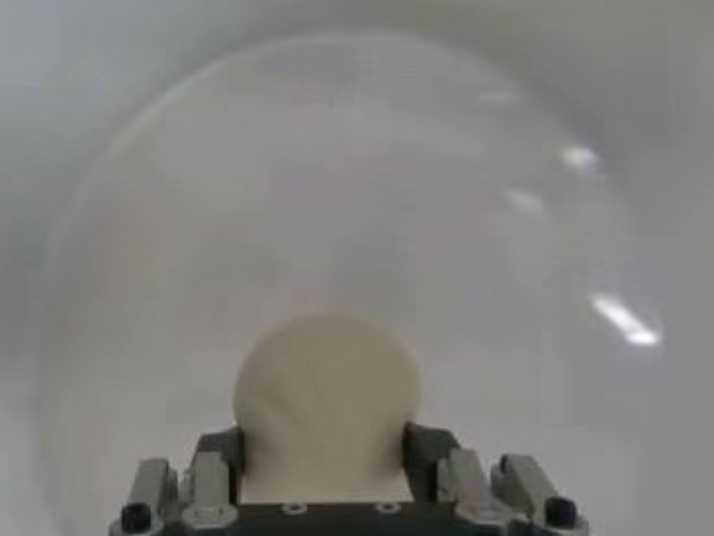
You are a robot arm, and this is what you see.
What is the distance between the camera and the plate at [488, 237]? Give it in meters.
0.333 meters.
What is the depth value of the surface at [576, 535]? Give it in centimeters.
15.2 centimeters.
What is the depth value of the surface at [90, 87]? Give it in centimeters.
27.4 centimeters.
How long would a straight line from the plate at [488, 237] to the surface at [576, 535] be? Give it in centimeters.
19.8 centimeters.
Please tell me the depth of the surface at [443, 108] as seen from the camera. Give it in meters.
0.308 meters.
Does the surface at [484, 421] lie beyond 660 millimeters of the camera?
No.
